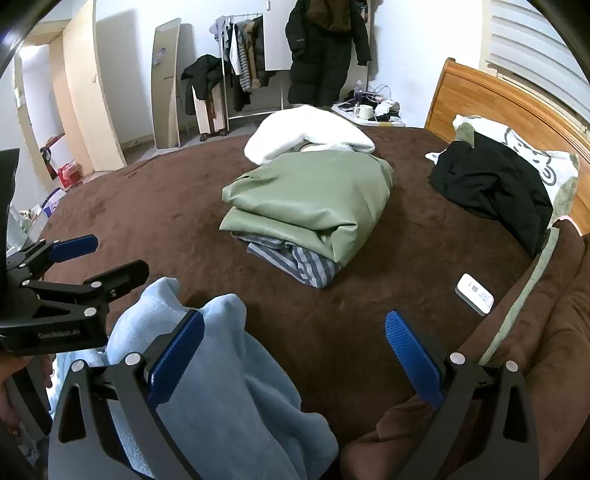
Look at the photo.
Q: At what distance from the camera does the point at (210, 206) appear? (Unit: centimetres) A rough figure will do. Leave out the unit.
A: 54
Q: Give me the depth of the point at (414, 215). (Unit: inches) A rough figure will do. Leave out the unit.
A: 21
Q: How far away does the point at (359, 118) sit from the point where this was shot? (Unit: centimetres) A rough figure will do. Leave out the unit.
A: 135
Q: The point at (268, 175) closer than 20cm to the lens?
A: no
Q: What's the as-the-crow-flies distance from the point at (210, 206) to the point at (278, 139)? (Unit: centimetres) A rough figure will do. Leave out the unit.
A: 31
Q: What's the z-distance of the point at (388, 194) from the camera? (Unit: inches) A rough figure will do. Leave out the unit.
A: 16
